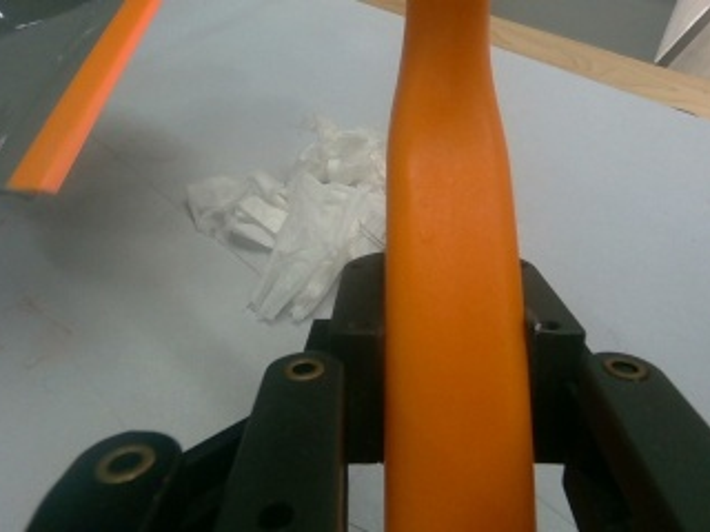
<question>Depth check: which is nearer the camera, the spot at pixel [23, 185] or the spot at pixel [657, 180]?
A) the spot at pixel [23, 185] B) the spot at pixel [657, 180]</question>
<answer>A) the spot at pixel [23, 185]</answer>
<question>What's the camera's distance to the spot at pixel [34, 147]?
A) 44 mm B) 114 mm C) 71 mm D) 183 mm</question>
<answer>D) 183 mm</answer>
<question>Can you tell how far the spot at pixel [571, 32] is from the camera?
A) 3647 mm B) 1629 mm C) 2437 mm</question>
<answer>B) 1629 mm</answer>
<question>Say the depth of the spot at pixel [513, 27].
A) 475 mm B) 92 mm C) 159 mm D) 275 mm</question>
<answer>A) 475 mm</answer>
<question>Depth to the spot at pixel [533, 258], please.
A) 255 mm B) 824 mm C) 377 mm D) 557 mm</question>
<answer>A) 255 mm</answer>
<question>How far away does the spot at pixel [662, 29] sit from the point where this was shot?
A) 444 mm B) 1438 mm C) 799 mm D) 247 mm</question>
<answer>B) 1438 mm</answer>
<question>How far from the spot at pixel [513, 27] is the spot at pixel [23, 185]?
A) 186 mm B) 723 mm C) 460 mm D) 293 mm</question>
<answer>C) 460 mm</answer>
